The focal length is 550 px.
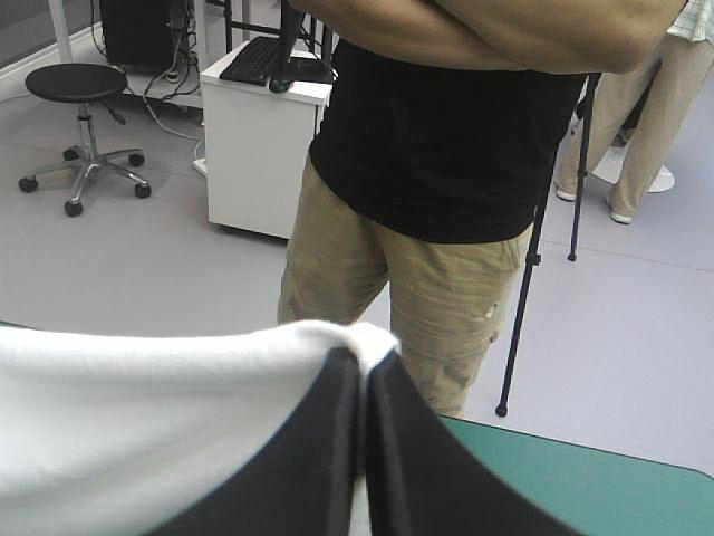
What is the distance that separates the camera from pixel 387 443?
8.1cm

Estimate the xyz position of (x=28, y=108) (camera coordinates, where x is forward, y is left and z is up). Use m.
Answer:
(2.706, 1.591, 0.648)

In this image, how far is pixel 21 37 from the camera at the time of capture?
10.201 feet

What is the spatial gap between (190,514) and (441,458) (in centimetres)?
3.4

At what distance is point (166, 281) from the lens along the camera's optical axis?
1822mm

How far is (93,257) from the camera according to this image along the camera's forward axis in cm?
188.0

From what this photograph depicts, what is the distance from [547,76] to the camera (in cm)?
57.5

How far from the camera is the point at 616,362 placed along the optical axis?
1.664m

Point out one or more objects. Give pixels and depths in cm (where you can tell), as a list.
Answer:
- T-shirt (145,423)
- tabletop (558,468): 52.3 cm

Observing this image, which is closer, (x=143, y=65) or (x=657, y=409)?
(x=657, y=409)

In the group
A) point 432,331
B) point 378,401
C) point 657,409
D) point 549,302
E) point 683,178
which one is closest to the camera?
point 378,401

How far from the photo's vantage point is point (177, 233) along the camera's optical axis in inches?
80.33

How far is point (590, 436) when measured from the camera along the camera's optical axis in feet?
4.747

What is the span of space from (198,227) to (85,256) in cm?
39.4

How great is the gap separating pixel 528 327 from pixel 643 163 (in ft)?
2.860

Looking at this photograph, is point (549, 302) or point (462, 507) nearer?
point (462, 507)

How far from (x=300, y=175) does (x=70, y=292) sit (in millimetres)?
809

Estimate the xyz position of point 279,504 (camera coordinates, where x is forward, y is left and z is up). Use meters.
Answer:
(0.065, 0.009, -0.031)
